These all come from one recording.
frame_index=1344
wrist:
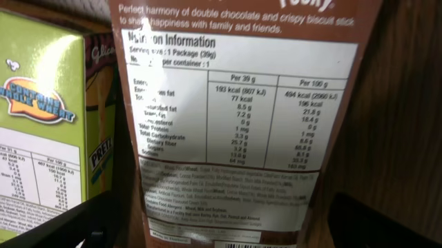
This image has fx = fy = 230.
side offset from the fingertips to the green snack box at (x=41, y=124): left: 7 cm
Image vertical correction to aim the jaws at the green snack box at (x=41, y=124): up
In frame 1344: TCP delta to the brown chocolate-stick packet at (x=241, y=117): right: 1 cm, up: 4 cm, back: 0 cm
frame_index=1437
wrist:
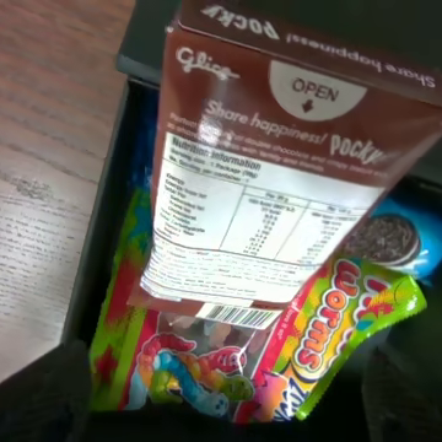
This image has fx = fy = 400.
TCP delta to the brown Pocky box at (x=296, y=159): right: 2 cm, up: 4 cm, forward: 4 cm
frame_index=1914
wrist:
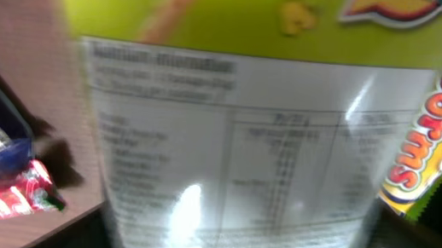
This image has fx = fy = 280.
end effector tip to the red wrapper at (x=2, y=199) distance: 16 cm
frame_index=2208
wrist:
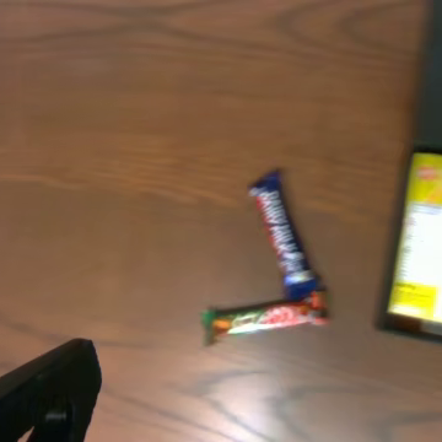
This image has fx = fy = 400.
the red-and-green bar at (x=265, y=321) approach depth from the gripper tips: 27 cm
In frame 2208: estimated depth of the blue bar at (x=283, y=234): 45 cm
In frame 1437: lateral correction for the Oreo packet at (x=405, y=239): right
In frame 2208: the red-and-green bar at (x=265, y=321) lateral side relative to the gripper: left
